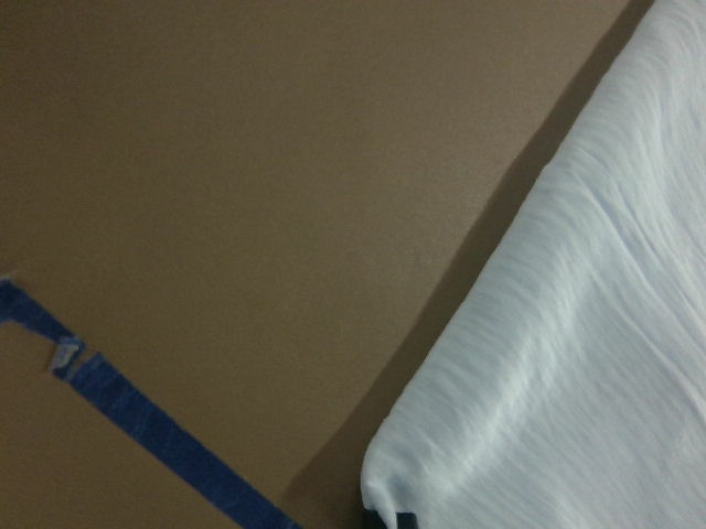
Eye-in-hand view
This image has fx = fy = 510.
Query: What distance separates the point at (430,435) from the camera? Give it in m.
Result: 0.167 metres
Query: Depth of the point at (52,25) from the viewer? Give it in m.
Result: 0.134 metres
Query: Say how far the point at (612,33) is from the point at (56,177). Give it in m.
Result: 0.218 metres
